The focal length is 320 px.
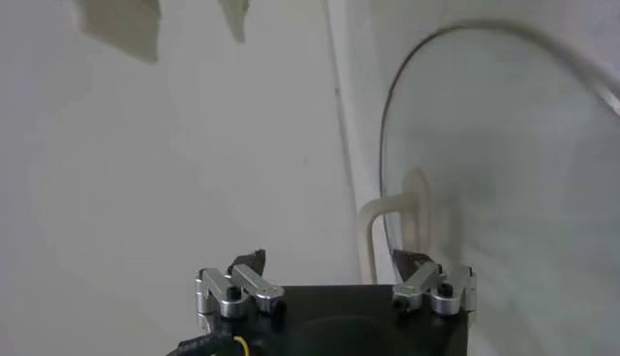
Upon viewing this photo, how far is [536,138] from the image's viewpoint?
0.145m

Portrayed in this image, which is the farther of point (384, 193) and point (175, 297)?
point (175, 297)

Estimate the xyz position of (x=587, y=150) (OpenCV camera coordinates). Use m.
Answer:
(0.107, -0.012, 0.123)

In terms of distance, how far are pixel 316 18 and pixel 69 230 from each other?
0.510m

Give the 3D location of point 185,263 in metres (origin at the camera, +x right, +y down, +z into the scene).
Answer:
(-0.214, 0.138, 0.531)

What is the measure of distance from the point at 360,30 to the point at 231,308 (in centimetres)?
31.9

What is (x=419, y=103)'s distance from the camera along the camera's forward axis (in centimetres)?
24.8

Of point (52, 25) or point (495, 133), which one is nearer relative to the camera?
point (495, 133)

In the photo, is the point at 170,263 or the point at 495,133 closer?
the point at 495,133

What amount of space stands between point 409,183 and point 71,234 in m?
0.523

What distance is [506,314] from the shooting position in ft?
0.622

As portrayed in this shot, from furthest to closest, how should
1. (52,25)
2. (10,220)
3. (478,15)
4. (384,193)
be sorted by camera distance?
(10,220) > (52,25) > (384,193) > (478,15)

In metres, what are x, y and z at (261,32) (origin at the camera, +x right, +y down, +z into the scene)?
(-0.079, -0.224, 0.479)

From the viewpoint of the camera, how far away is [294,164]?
1.712 ft

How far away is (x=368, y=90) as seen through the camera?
363 millimetres

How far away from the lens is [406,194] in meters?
0.309

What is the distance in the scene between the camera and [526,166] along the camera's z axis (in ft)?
0.505

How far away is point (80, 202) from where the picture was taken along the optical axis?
49.3 cm

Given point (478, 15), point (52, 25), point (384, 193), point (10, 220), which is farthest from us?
point (10, 220)

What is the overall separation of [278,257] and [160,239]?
19.6 centimetres

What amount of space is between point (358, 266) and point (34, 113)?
1.841ft

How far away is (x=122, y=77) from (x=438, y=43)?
0.451 meters

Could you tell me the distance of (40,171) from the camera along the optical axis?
0.478 metres
